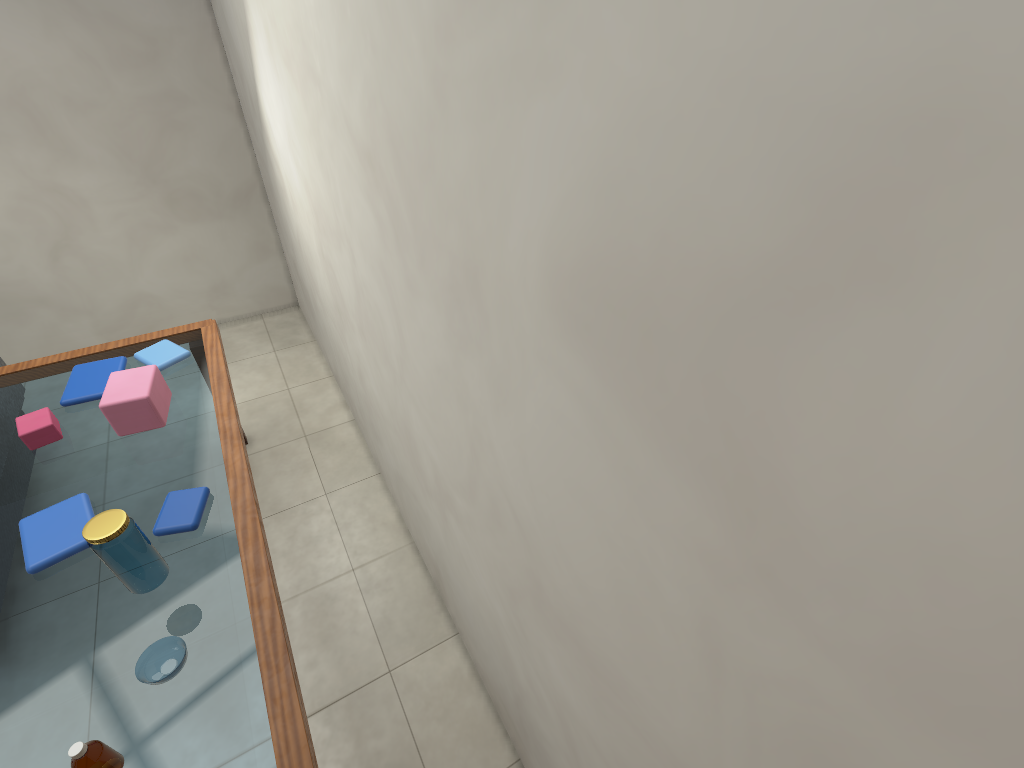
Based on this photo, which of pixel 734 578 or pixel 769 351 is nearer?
pixel 769 351

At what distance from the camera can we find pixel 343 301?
2020 mm

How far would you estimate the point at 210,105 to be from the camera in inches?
123.40

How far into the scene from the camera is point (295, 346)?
144.51 inches

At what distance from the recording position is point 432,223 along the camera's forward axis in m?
0.875

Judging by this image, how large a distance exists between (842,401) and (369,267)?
4.276 ft

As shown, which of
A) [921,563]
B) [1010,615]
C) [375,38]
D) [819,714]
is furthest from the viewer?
[375,38]

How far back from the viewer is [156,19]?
2.806 metres

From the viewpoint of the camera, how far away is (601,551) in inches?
27.40

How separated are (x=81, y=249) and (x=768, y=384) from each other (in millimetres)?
4205

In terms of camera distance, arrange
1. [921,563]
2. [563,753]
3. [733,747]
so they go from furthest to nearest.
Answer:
[563,753] → [733,747] → [921,563]

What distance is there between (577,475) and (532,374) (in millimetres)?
156

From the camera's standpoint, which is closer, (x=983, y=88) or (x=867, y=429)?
(x=983, y=88)

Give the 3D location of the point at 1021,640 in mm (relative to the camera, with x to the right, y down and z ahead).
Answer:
(287, 144, 278)

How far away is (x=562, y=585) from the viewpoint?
2.845 feet

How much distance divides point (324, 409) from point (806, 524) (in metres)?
3.095

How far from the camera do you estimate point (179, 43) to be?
2908 millimetres

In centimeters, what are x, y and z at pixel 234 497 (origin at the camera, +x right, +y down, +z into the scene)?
(-92.5, 37.8, 164.9)

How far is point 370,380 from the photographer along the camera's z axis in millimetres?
2042

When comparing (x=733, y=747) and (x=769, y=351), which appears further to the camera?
(x=733, y=747)

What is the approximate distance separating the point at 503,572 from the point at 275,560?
1615 millimetres

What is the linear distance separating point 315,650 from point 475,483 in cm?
139.7

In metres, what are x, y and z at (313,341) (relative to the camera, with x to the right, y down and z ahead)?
(-1.495, -0.320, 3.725)
